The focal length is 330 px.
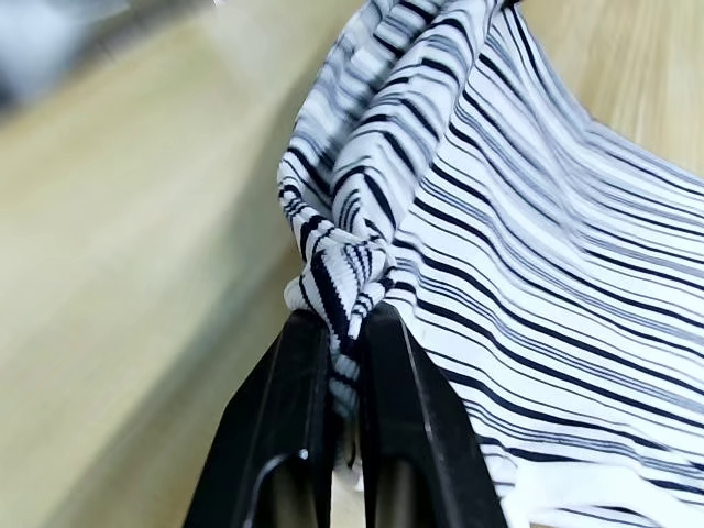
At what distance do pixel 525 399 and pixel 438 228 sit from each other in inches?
3.19

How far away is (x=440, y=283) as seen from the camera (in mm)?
138

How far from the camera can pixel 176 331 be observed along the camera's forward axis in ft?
0.350

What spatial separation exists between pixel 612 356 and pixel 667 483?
0.189 ft

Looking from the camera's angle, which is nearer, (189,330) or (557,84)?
(189,330)

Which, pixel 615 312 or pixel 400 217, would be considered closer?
pixel 400 217

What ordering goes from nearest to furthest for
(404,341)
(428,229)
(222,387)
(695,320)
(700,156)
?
(404,341), (222,387), (428,229), (695,320), (700,156)

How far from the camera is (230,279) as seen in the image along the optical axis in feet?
0.381

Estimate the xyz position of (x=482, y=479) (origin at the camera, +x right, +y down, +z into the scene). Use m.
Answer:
(0.020, 0.031, 0.052)

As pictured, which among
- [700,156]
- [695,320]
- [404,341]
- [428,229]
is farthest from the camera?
[700,156]

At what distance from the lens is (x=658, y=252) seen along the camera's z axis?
0.649 feet

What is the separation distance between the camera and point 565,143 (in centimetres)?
20.5

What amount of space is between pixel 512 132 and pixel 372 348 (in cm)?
17.3

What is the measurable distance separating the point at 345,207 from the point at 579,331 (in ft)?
0.432

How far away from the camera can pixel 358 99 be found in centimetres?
14.7

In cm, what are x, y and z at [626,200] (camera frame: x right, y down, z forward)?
(17.1, -5.1, 20.7)

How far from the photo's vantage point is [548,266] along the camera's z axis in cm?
17.0

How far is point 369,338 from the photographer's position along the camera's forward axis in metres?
0.068

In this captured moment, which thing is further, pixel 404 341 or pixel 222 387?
pixel 222 387

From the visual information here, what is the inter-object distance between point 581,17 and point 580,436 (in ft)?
1.144

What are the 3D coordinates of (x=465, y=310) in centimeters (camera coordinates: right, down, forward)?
(4.8, 1.2, 13.8)

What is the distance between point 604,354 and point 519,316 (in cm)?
5.0

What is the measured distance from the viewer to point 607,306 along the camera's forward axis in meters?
0.173
